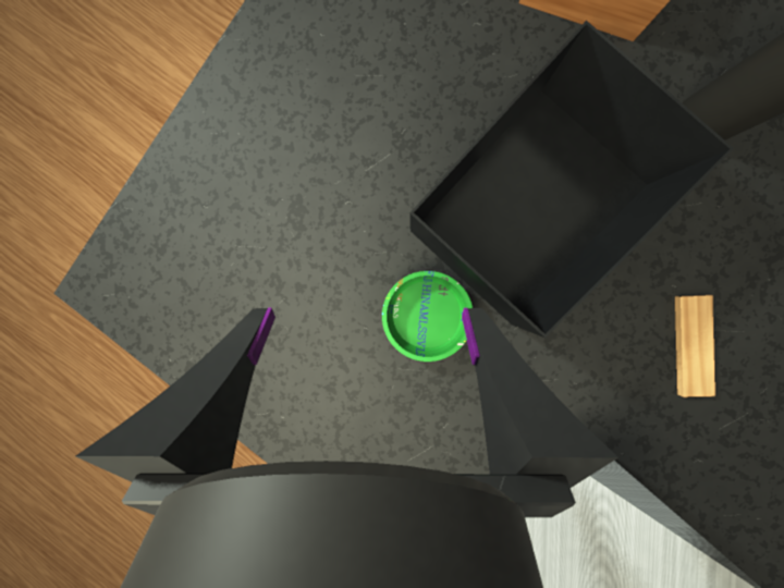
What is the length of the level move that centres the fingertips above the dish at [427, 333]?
3.3 cm

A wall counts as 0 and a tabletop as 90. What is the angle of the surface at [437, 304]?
90 degrees

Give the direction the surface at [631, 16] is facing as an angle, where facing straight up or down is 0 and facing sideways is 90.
90 degrees

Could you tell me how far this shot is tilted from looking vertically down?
4 degrees

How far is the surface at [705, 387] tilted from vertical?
90 degrees

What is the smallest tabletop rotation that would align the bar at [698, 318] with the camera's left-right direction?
87 degrees

